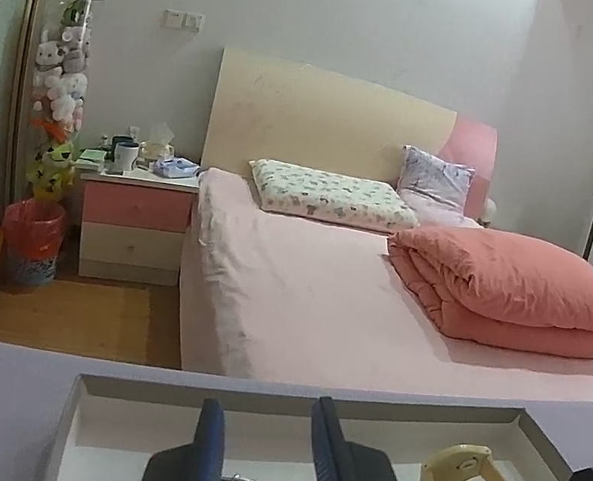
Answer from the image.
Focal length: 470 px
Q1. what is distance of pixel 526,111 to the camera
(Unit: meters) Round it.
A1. 2.37 meters

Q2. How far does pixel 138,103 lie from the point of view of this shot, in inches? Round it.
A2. 76 inches

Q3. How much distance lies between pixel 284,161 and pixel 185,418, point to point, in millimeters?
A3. 1917 millimeters

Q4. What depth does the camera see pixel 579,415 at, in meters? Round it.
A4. 0.40 meters

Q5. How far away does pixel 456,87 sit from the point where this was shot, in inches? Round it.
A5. 88 inches

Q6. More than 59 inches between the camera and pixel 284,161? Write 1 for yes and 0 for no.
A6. 1

